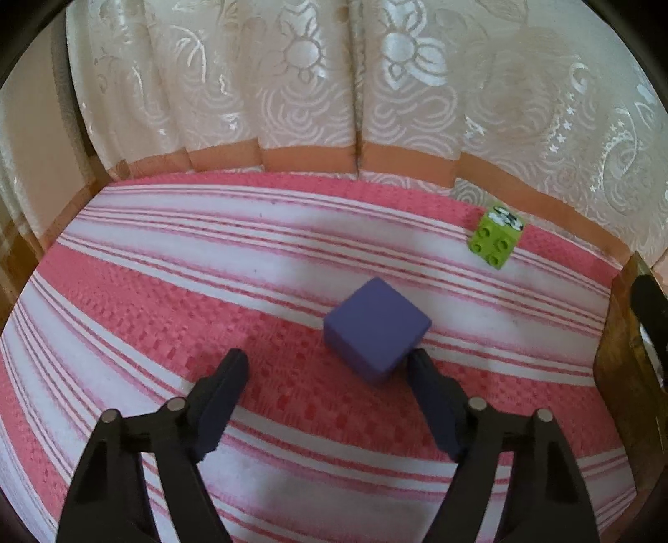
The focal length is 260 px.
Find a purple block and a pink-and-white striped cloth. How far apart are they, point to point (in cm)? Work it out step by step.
Purple block: pixel (376, 327), depth ≈ 11.3 cm
Pink-and-white striped cloth: pixel (170, 272), depth ≈ 15.9 cm
Offset in the image plane ≈ 13.7 cm
Depth offset = 15.9 − 11.3 = 4.6 cm
Total distance = √(offset in the image plane² + depth offset²) = √(13.7² + 4.6²) = 14.5 cm
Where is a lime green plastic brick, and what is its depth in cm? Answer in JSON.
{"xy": [497, 234], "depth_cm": 14.7}
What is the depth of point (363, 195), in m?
0.211
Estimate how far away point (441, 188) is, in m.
0.212
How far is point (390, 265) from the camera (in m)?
0.162
